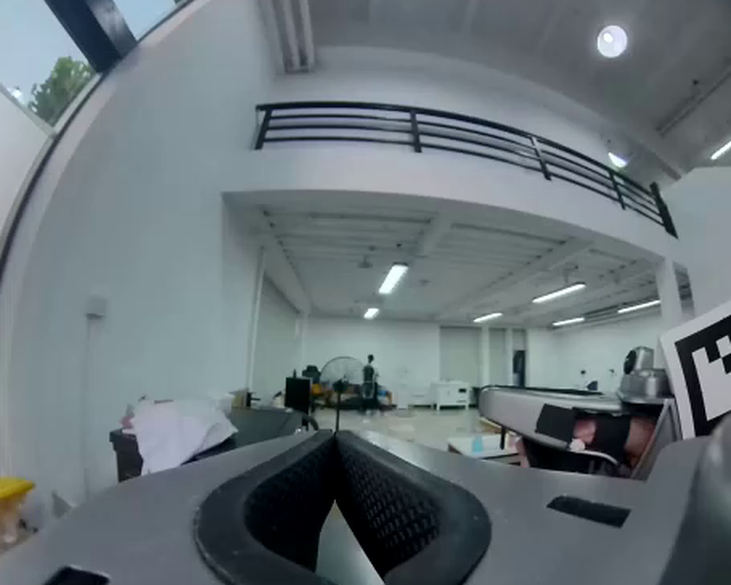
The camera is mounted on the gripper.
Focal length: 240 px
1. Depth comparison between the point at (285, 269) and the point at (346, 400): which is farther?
The point at (346, 400)
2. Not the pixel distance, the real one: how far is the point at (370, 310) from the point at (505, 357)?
13.3 ft
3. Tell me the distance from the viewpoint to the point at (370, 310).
19.6 ft
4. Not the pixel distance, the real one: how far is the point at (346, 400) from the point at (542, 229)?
16.6 ft
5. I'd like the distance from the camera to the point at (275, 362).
14.2 ft
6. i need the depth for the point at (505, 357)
20.8 ft
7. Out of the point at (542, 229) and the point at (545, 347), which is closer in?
The point at (542, 229)
